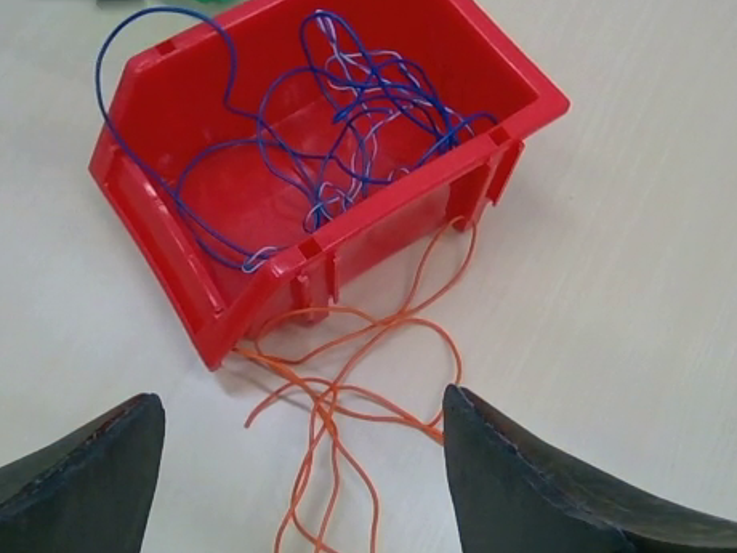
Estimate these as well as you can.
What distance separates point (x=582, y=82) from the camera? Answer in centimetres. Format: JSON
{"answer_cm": 36.6}
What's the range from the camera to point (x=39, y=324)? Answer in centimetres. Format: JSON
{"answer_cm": 29.7}
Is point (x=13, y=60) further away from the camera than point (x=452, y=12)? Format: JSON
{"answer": true}
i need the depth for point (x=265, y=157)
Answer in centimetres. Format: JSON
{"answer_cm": 33.0}
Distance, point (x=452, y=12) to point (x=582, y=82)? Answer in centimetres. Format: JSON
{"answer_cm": 11.7}
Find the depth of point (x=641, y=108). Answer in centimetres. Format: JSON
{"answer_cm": 36.1}
